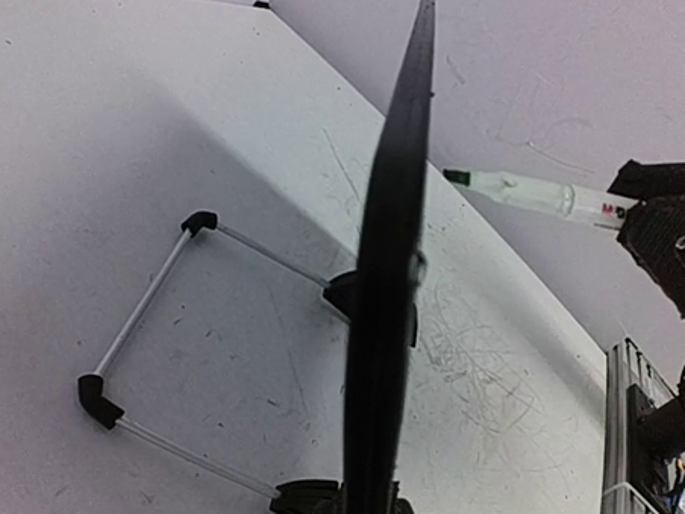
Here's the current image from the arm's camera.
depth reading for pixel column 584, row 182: 62.4 centimeters
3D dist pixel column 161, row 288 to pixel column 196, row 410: 7.3 centimeters
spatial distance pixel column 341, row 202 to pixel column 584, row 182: 36.1 centimeters
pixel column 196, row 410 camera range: 23.8 centimeters
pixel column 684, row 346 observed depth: 61.9 centimeters
